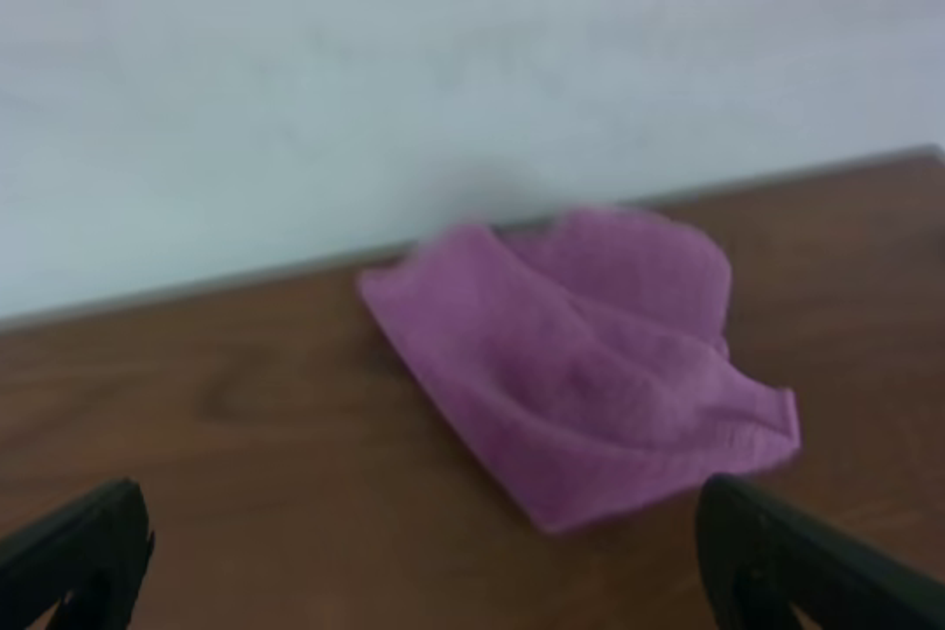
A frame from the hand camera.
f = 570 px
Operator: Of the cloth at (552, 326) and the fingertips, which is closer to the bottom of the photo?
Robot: The fingertips
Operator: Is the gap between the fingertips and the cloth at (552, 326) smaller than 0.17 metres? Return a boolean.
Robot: False
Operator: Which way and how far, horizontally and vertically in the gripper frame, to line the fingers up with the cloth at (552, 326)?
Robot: 0.075 metres right, 0.066 metres down
